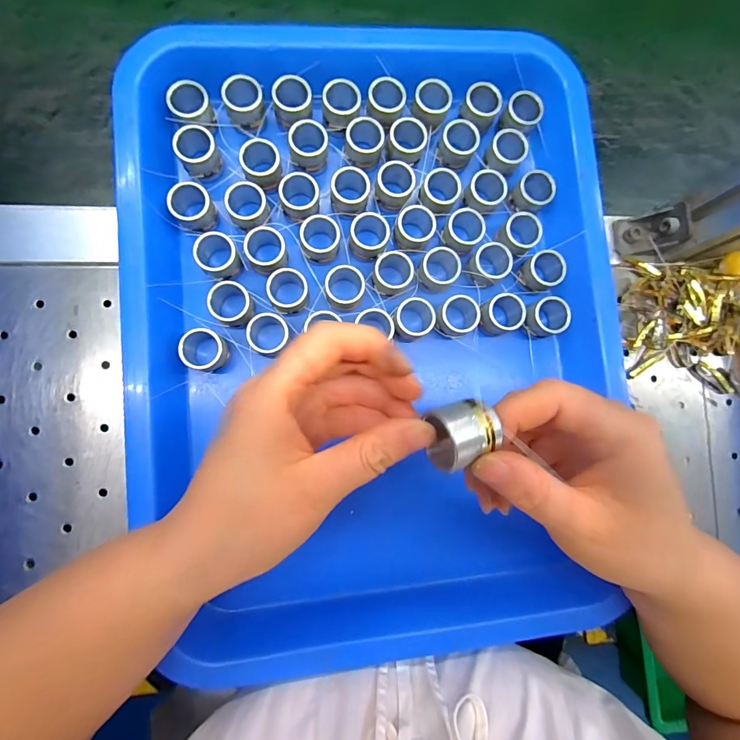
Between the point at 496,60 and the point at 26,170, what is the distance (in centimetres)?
32.2

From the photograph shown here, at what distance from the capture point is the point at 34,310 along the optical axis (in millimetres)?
246

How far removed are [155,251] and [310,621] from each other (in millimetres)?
249

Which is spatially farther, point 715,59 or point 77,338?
point 715,59

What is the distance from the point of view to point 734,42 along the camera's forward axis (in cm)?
34.3

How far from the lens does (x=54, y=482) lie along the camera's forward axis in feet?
0.779

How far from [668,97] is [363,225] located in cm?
28.8

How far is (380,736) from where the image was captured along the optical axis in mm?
185

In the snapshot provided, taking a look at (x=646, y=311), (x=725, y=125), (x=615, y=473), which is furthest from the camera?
(x=725, y=125)

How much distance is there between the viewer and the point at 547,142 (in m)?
0.277

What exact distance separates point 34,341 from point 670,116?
49.9cm

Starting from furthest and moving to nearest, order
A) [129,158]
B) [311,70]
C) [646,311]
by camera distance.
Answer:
[646,311] → [311,70] → [129,158]

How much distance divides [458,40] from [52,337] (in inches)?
12.95

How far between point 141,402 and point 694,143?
450 mm

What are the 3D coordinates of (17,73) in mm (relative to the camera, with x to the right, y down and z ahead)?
(-238, -200, 265)

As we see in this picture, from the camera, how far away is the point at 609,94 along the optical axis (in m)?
0.319

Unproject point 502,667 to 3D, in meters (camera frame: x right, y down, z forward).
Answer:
(0.077, 0.172, 0.227)

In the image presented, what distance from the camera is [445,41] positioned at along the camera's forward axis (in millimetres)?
264

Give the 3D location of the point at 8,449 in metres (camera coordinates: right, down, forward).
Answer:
(-0.218, 0.048, 0.236)

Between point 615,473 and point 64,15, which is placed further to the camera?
point 64,15

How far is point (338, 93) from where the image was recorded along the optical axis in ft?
0.842

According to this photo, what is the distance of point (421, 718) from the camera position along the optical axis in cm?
20.5

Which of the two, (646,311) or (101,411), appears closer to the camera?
(101,411)
